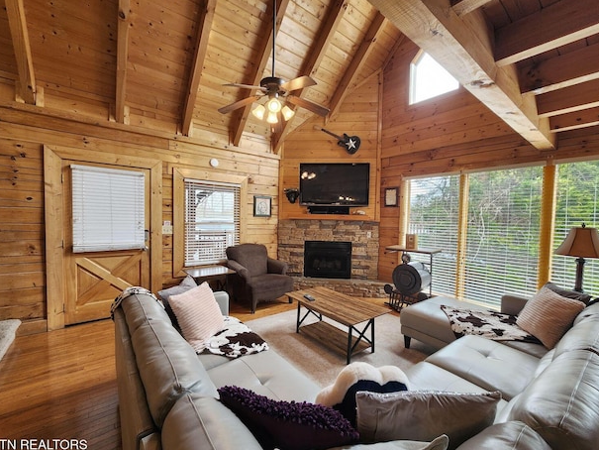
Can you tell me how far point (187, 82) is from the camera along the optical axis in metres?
3.88

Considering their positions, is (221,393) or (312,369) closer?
(221,393)

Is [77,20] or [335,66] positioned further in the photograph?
[335,66]

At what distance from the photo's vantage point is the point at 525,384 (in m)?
1.65

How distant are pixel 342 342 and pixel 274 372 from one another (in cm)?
134

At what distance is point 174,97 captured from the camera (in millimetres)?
3989

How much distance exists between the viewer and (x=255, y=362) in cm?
181

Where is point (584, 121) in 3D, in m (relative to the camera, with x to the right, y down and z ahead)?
(3.03, -1.10, 2.77)

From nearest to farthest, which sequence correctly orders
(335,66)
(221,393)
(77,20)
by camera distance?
(221,393) → (77,20) → (335,66)

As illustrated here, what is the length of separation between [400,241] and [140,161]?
4382mm

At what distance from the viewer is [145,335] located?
1310mm

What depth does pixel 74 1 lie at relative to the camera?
2865 millimetres

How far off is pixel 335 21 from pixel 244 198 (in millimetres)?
3024

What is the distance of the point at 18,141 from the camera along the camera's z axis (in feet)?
10.2

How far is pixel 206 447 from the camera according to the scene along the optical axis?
0.72m

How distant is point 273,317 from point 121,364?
98.5 inches

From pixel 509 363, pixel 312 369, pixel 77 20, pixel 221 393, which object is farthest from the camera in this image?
pixel 77 20

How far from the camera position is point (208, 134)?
14.8ft

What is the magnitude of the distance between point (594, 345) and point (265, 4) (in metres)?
4.53

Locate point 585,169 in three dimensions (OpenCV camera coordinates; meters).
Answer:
(3.38, -0.65, 3.08)

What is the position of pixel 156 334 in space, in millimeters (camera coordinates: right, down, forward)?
(-697, 537, 1313)

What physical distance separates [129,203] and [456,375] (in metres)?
4.18

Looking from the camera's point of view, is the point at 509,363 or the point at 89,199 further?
the point at 89,199
